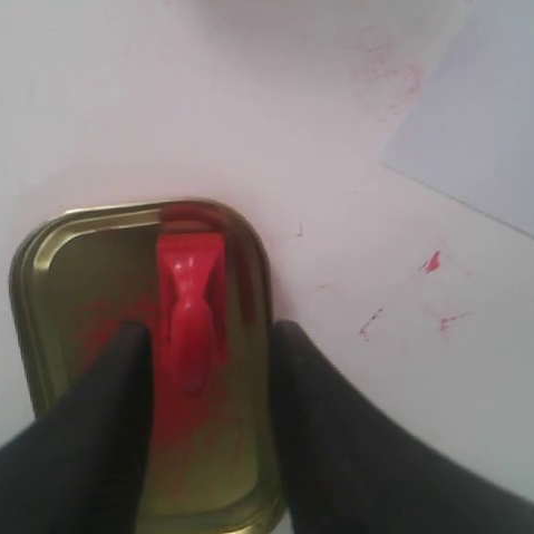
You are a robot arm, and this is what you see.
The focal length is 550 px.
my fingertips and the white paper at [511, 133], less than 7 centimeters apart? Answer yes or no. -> no
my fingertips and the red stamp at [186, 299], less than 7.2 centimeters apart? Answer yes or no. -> yes
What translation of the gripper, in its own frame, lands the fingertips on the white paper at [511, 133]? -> 10.4 centimeters right, 4.1 centimeters up and 8.6 centimeters forward
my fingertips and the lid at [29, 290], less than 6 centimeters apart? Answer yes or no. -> no
